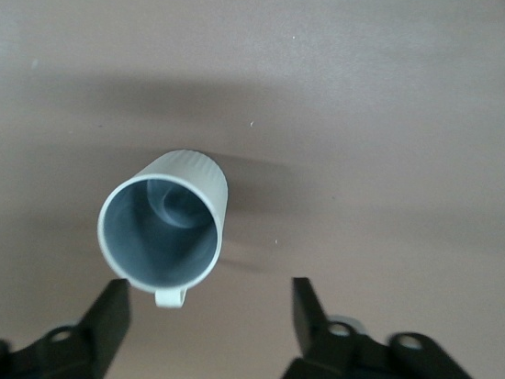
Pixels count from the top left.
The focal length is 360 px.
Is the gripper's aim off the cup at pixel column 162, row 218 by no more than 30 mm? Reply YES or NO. NO
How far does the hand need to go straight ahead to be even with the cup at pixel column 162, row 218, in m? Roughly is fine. approx. 0.15 m
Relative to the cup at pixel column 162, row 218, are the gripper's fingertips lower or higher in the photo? lower
